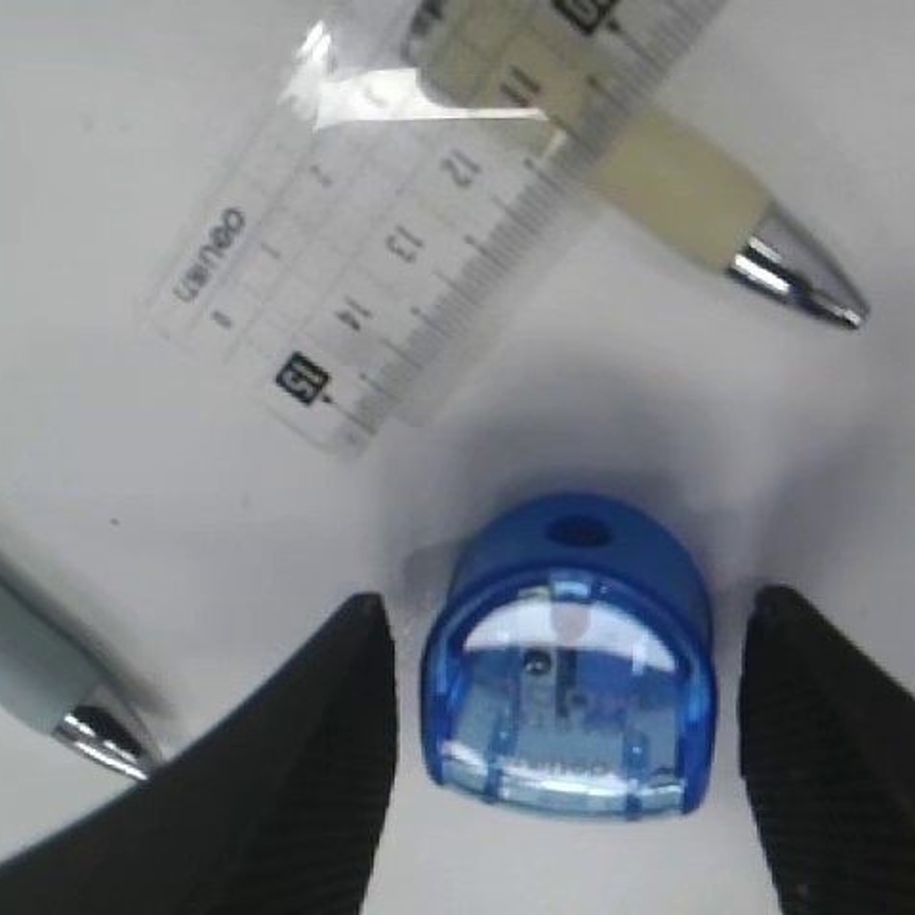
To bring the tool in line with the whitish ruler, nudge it left.
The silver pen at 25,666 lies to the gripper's left.
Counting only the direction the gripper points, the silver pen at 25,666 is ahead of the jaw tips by 0.007 meters.
